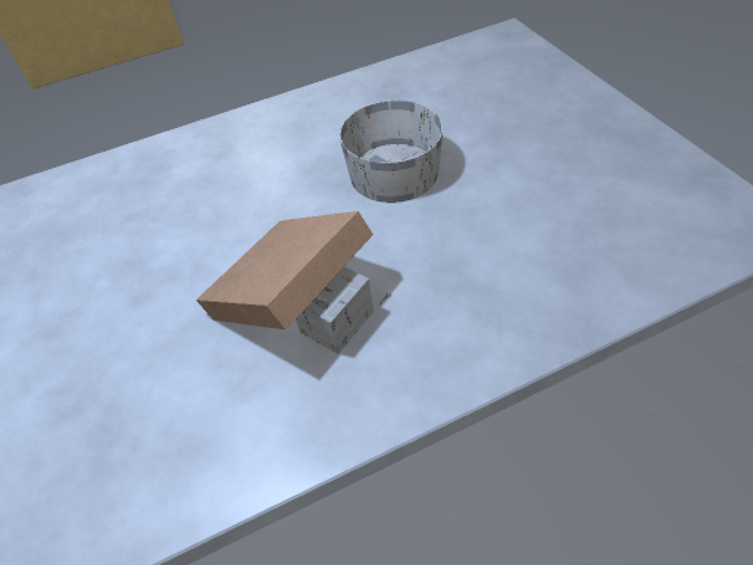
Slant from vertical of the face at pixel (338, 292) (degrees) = 90
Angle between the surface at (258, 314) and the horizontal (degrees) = 90
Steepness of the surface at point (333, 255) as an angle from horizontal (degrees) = 59
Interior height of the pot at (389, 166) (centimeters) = 6.2
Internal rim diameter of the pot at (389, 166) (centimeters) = 11.9
